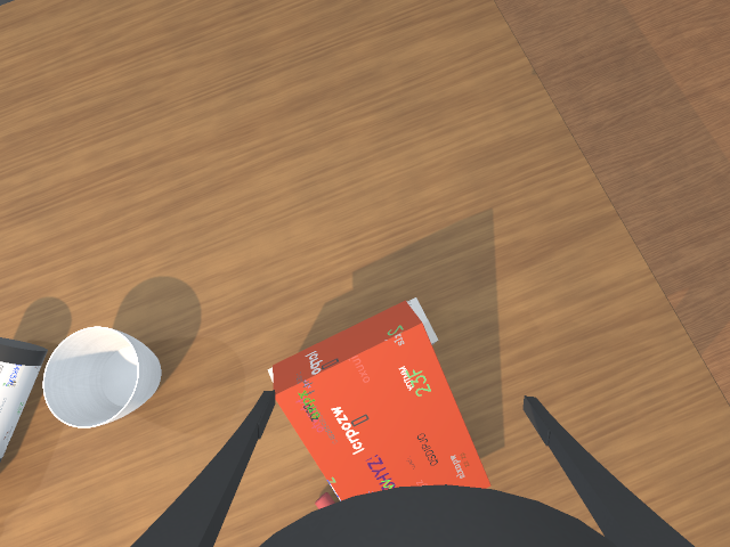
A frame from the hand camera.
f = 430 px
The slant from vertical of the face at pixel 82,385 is 15°.
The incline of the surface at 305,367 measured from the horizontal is 54°.
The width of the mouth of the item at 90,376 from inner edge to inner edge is 0.08 metres.
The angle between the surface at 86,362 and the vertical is 15°.
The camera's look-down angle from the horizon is 76°.
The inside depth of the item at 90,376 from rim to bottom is 0.06 metres.
